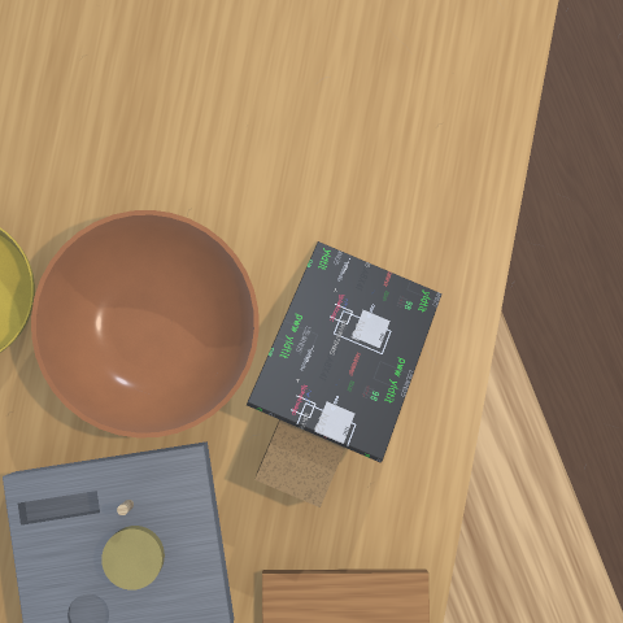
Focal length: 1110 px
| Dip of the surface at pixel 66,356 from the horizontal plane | 55 deg |
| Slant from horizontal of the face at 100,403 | 57 deg |
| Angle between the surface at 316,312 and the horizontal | 27 deg |
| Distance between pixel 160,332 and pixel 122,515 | 5 in |
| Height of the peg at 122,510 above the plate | 1 in |
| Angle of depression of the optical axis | 87 deg |
